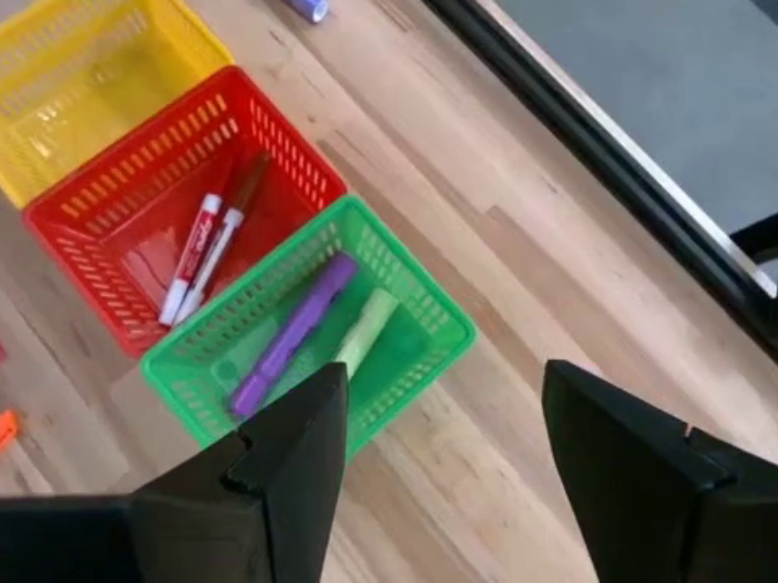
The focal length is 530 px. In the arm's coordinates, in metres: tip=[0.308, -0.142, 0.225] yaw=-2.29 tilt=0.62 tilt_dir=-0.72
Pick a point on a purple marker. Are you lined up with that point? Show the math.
Purple marker: pixel (253, 389)
Spot straight below the gripper: (417, 412)
Error right in the picture ≈ -0.099 m
Error up in the picture ≈ 0.013 m
Picture right, in the arm's axes = (cos(yaw), sin(yaw)) = (cos(-2.29), sin(-2.29)) = (-0.659, -0.752)
Picture up, in the arm's axes = (-sin(yaw), cos(yaw)) = (0.752, -0.659)
Move = error right * picture right + error up * picture up = -0.099 * (-0.659, -0.752) + 0.013 * (0.752, -0.659) = (0.075, 0.066) m
Target = tip + move = (0.308, -0.142) + (0.075, 0.066) = (0.383, -0.076) m
Distance to move = sqrt(0.075^2 + 0.066^2) = 0.100 m
Lined up (within 0.02 m)? 0.100 >= 0.02, so no
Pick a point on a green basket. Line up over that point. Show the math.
Green basket: pixel (200, 361)
Spot straight below the gripper: (417, 412)
Error right in the picture ≈ -0.133 m
Error up in the picture ≈ 0.029 m
Picture right, in the arm's axes = (cos(yaw), sin(yaw)) = (cos(-2.29), sin(-2.29)) = (-0.659, -0.752)
Picture up, in the arm's axes = (-sin(yaw), cos(yaw)) = (0.752, -0.659)
Move = error right * picture right + error up * picture up = -0.133 * (-0.659, -0.752) + 0.029 * (0.752, -0.659) = (0.109, 0.081) m
Target = tip + move = (0.308, -0.142) + (0.109, 0.081) = (0.417, -0.061) m
Distance to move = sqrt(0.109^2 + 0.081^2) = 0.136 m
Lined up before moving (within 0.02 m)? 0.136 >= 0.02, so no
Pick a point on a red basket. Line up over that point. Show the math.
Red basket: pixel (109, 221)
Spot straight below the gripper: (417, 412)
Error right in the picture ≈ -0.199 m
Error up in the picture ≈ 0.119 m
Picture right, in the arm's axes = (cos(yaw), sin(yaw)) = (cos(-2.29), sin(-2.29)) = (-0.659, -0.752)
Picture up, in the arm's axes = (-sin(yaw), cos(yaw)) = (0.752, -0.659)
Move = error right * picture right + error up * picture up = -0.199 * (-0.659, -0.752) + 0.119 * (0.752, -0.659) = (0.221, 0.071) m
Target = tip + move = (0.308, -0.142) + (0.221, 0.071) = (0.529, -0.071) m
Distance to move = sqrt(0.221^2 + 0.071^2) = 0.232 m
Lined up before moving (within 0.02 m)? 0.232 >= 0.02, so no
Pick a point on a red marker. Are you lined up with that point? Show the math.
Red marker: pixel (203, 227)
Spot straight below the gripper: (417, 412)
Error right in the picture ≈ -0.140 m
Error up in the picture ≈ 0.117 m
Picture right, in the arm's axes = (cos(yaw), sin(yaw)) = (cos(-2.29), sin(-2.29)) = (-0.659, -0.752)
Picture up, in the arm's axes = (-sin(yaw), cos(yaw)) = (0.752, -0.659)
Move = error right * picture right + error up * picture up = -0.140 * (-0.659, -0.752) + 0.117 * (0.752, -0.659) = (0.180, 0.028) m
Target = tip + move = (0.308, -0.142) + (0.180, 0.028) = (0.488, -0.114) m
Distance to move = sqrt(0.180^2 + 0.028^2) = 0.182 m
Lined up (within 0.02 m)? 0.182 >= 0.02, so no
